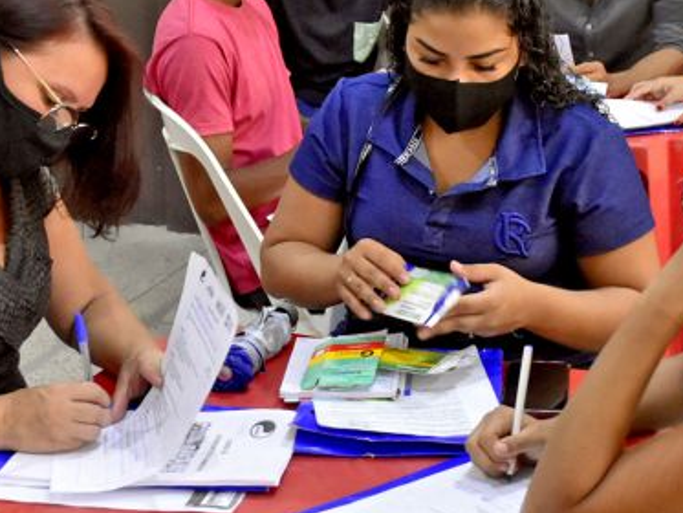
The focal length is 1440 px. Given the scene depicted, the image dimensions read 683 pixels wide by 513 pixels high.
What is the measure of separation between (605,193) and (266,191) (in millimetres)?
1145

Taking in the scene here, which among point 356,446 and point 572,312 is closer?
point 356,446

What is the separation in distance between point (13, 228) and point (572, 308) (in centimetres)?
79

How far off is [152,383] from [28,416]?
0.24m

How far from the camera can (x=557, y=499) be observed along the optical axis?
146 cm

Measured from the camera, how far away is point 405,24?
2227mm

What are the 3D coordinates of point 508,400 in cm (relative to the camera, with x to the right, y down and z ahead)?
(22, 19, 185)

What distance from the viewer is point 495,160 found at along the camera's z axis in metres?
2.14

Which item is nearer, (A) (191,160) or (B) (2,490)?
(B) (2,490)

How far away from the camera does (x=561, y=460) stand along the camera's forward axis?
4.86 feet

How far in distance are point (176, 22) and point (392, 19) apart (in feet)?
3.22

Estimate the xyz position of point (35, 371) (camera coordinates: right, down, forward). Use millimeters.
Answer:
(-840, 315, 3957)

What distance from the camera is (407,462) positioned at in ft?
5.54

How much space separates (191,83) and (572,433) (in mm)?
1745

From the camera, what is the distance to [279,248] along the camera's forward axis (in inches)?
89.8

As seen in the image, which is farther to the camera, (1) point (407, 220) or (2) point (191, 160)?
(2) point (191, 160)

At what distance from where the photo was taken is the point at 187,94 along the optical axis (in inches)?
121

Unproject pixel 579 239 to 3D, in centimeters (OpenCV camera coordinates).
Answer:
(36, -3, 215)

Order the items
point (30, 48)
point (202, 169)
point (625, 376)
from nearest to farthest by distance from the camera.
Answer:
1. point (625, 376)
2. point (30, 48)
3. point (202, 169)

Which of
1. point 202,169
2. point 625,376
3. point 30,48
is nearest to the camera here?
point 625,376

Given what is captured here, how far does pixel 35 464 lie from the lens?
1.67 meters

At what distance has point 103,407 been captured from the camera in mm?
1747

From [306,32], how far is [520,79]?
167cm
